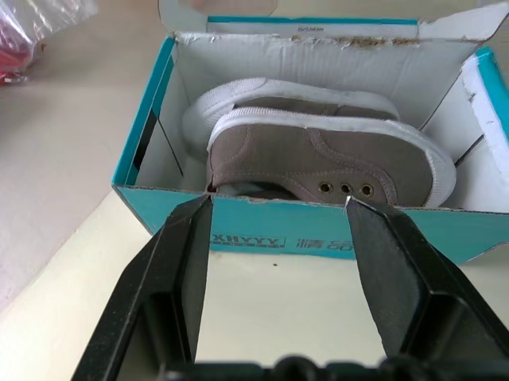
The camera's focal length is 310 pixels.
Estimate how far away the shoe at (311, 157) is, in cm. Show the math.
Actual span ≈ 15.2 cm
Edge pixels: (207, 147), (454, 171)
Span in the image = √((454 - 207)² + (171 - 147)²) = 248 px
Depth = focal length · actual span / span in the image = 310 · 15.2 / 248 = 19.0 cm
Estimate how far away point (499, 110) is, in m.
0.176
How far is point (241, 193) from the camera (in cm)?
17.8
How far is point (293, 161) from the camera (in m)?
0.178
